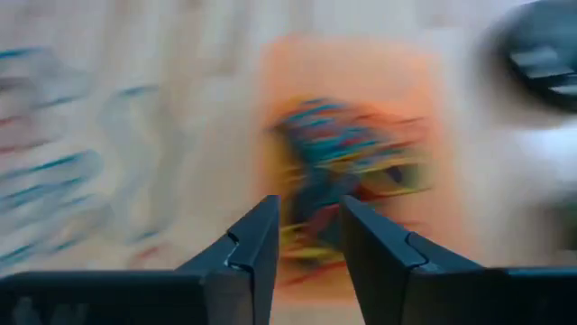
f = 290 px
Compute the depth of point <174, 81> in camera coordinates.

28.5 centimetres

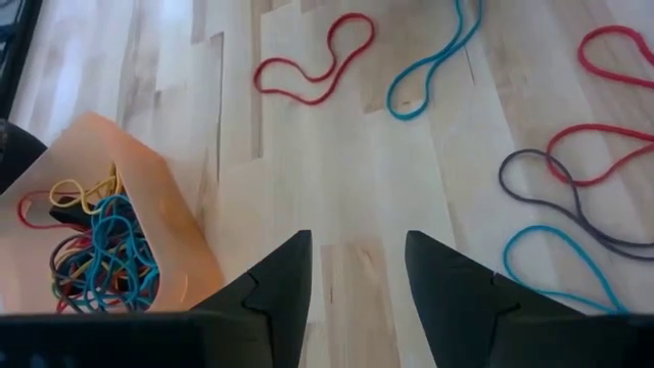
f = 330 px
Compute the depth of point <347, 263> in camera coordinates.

21.7 centimetres

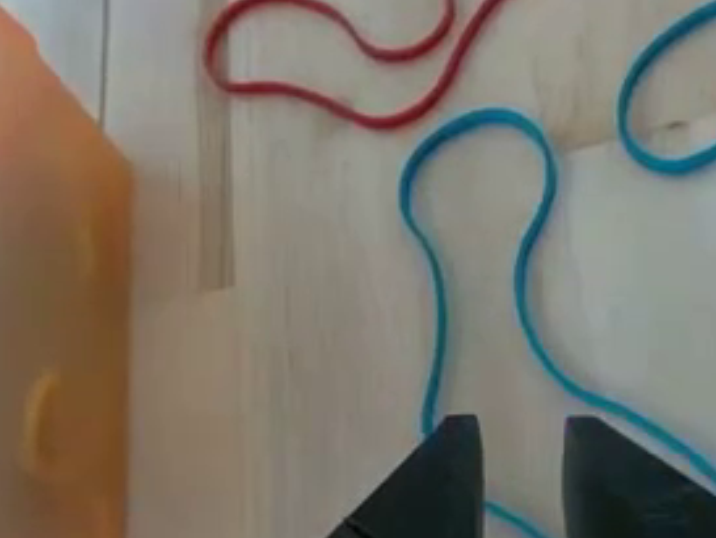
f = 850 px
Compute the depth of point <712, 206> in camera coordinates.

18.6 centimetres

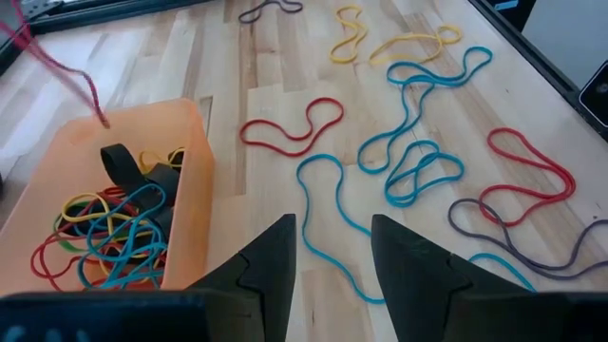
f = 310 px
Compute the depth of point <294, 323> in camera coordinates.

21.0 centimetres

